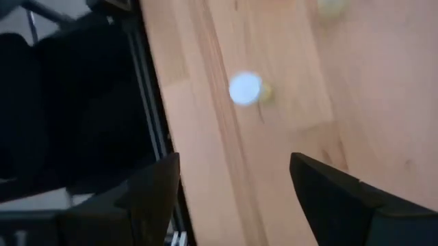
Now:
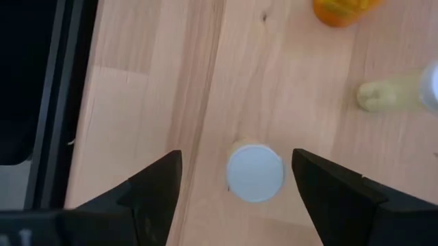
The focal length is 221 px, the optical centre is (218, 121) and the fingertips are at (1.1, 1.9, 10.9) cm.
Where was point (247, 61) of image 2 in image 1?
[238, 36]
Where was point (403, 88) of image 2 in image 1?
out of view
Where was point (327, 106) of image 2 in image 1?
[301, 32]
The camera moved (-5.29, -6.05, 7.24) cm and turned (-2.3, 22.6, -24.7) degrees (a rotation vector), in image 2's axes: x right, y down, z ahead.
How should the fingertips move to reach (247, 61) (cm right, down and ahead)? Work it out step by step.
Match in image 1: (238, 36)
Lens distortion: small
Corrected for the turn = (238, 36) rotated by (2.3, -22.6, 24.7) degrees = (189, 23)
Disparity in x = 189 - 247 = -58 px
Pixels from centre = 189 - 218 = -29 px
Depth = (focal length * move right - pixels from centre * move ahead) / disparity = (221 * (-5.29) - (-29) * 7.24) / (-58) = (-1169.09 - (-209.96)) / (-58) = -959.13 / (-58) = 16.5 cm
Right of the camera = (x - centre x) * depth / focal length = (247 - 218) * 16.5 / 221 = 2.2 cm
Down from the camera = (y - centre y) * depth / focal length = (61 - 121) * 16.5 / 221 = -4.5 cm
Offset = (right, down, depth) - fingertips = (2.2, -4.5, 16.5) - (1.1, 1.9, 10.9) = (1.1, -6.4, 5.6) cm
Between the fingers? no
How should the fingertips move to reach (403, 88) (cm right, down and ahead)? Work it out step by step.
Match in image 1: out of view, so can't triangulate
Depth ≈ 11.3 cm
Right of the camera = (x - centre x) * depth / focal length = (403 - 218) * 11.3 / 221 = 9.5 cm
Down from the camera = (y - centre y) * depth / focal length = (88 - 121) * 11.3 / 221 = -1.7 cm
Offset = (right, down, depth) - fingertips = (9.5, -1.7, 11.3) - (1.1, 1.9, 10.9) = (8.4, -3.6, 0.4) cm
Between the fingers? no
